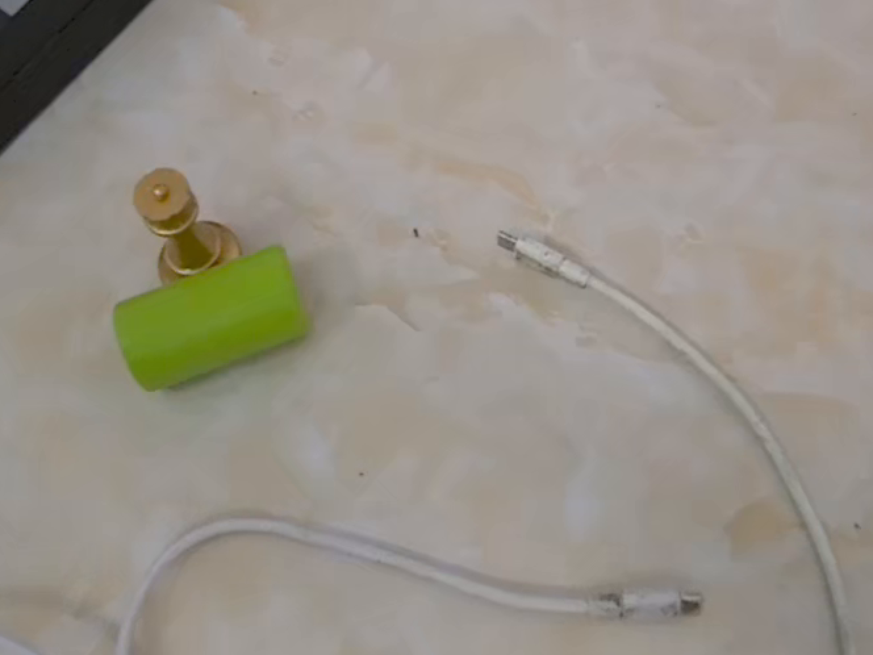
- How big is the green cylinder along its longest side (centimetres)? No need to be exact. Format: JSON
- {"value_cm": 6}
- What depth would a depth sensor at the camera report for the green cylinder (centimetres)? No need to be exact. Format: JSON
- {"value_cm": 28}
